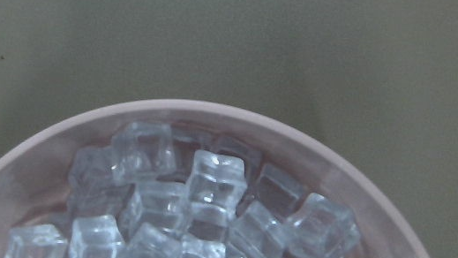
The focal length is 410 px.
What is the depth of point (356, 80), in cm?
23.7
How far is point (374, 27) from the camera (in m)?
0.237
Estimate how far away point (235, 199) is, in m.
0.173
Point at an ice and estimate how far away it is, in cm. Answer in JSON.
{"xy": [324, 231], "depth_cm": 17.6}
